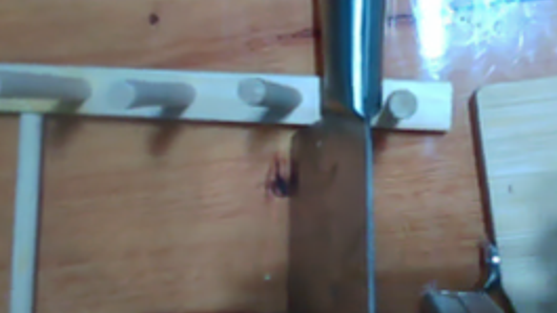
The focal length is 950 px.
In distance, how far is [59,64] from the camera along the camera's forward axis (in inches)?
15.90

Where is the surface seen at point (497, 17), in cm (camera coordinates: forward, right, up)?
(38.3, 8.9, 5.6)

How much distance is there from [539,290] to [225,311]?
12.6cm

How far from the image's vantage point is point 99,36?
15.80 inches

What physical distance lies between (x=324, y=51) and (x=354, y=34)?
16 millimetres

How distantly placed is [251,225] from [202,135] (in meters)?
0.043

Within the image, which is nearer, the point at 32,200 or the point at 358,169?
the point at 358,169

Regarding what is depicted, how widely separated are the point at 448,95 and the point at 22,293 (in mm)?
195

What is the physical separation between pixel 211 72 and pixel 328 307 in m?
0.105

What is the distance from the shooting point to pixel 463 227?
1.269ft

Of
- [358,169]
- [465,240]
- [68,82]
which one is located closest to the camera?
[358,169]

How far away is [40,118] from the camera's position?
40.4 centimetres

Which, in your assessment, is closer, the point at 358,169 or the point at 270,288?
the point at 358,169

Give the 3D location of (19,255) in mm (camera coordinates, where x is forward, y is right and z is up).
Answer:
(405, -108, -41)

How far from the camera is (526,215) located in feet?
1.199

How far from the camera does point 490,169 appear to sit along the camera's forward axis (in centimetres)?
36.7

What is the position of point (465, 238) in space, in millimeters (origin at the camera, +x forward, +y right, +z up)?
(387, 76, -33)

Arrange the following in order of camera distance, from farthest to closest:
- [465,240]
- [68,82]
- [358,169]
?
[465,240], [68,82], [358,169]

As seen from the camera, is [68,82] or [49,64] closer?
[68,82]

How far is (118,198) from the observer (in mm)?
403

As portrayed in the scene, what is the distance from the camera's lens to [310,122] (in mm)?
376

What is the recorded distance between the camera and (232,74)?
1.246 feet

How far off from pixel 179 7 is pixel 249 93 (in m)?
0.055
